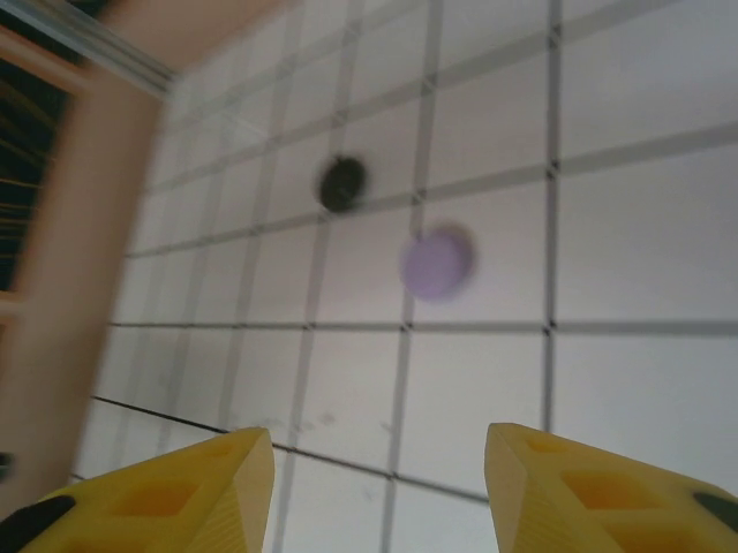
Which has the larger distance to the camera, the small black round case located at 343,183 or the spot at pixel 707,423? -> It's the small black round case located at 343,183.
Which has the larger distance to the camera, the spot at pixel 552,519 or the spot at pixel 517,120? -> It's the spot at pixel 517,120.
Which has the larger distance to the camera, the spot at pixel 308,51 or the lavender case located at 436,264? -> It's the spot at pixel 308,51.
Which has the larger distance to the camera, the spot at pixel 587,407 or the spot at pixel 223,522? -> It's the spot at pixel 587,407.
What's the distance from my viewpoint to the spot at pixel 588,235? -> It's about 10.2 inches away.
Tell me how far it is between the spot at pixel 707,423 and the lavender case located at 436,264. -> ~6.4 inches
